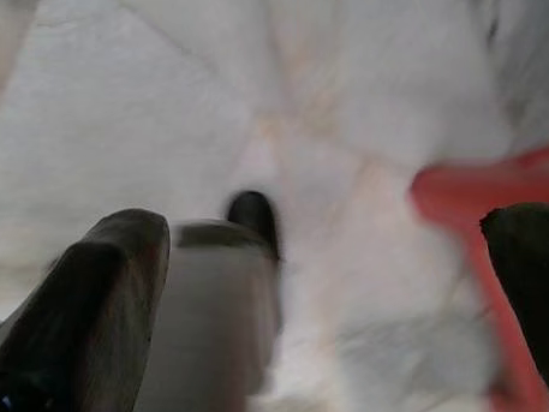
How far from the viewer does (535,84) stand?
62.3 centimetres

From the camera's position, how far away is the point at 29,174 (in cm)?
62.3

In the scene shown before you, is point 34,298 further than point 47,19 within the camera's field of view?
No

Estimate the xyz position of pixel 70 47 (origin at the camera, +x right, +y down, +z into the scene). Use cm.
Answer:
(-26.5, -20.6, 60.6)

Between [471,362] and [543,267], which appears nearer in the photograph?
[543,267]

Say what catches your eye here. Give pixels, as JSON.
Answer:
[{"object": "red hanger", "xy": [521, 195]}]

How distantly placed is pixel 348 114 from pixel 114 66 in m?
0.309

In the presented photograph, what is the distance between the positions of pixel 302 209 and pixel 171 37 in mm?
279

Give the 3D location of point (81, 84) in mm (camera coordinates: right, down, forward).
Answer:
(-252, -158, 612)

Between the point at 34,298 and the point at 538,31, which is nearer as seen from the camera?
the point at 34,298

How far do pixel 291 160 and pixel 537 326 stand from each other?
544 millimetres

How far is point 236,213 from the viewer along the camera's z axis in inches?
24.29

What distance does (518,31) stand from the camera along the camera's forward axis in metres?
0.618

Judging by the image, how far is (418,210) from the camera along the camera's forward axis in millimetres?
617

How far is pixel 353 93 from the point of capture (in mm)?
619

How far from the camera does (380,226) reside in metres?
0.636

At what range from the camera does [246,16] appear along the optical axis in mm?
607

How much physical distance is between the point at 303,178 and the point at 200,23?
24.0 cm
